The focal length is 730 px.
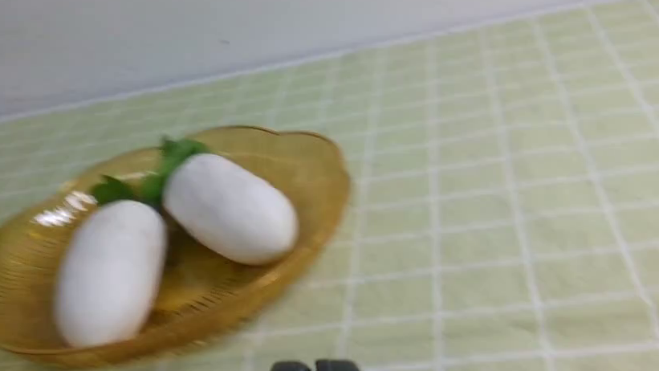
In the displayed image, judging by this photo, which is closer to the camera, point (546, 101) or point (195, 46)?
point (546, 101)

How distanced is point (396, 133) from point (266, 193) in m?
0.170

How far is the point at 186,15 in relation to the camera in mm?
785

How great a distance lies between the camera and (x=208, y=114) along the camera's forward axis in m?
0.710

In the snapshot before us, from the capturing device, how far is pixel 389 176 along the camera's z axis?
518 millimetres

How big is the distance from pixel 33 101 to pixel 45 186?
0.246m

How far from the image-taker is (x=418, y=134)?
0.566 meters

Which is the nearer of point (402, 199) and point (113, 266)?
point (113, 266)

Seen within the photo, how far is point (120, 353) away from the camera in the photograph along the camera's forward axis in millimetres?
364

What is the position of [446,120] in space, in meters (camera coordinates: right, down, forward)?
(0.091, -0.050, 0.579)

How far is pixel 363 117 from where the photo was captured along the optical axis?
61.8cm

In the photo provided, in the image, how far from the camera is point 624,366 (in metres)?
0.320

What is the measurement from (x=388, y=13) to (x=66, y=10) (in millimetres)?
347

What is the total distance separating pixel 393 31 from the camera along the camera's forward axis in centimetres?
77.5

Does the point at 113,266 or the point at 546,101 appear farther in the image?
the point at 546,101

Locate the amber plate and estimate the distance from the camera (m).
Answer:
(26, 279), 0.469 m

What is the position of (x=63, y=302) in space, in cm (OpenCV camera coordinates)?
(-14.6, 6.4, 39.2)

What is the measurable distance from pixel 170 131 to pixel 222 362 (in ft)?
1.186
